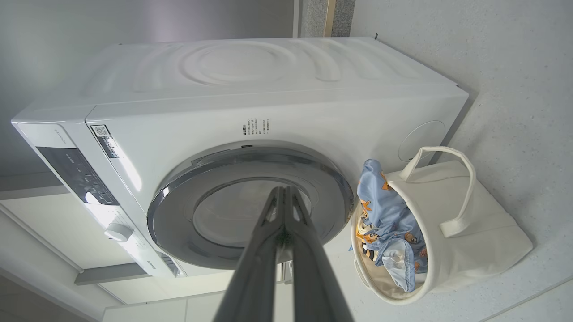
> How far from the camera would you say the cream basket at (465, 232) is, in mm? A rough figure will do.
354mm
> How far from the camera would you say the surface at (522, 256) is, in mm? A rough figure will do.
357mm
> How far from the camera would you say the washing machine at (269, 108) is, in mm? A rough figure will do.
372mm
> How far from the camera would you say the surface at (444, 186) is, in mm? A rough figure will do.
416mm
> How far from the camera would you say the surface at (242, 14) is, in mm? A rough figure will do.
1095mm
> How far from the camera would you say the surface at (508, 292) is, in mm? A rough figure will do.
411mm
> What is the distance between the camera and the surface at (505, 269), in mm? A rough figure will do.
363mm
